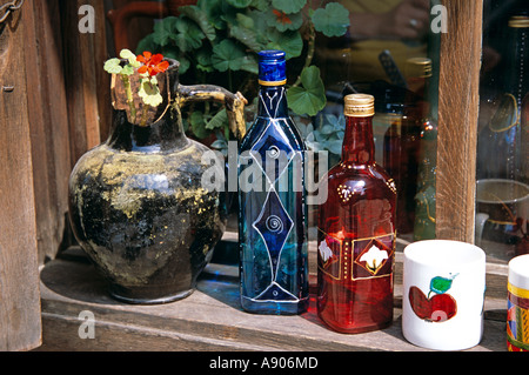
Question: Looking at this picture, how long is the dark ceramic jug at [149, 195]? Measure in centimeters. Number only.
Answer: 23.9

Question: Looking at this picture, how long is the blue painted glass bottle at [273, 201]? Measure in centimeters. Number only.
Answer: 25.5

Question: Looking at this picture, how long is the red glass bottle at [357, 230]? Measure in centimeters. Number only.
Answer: 22.4

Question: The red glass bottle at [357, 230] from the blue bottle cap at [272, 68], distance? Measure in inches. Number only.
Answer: 6.8

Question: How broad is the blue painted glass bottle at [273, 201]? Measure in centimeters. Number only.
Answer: 6.2

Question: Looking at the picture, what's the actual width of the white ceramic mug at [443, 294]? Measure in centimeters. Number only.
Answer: 7.4

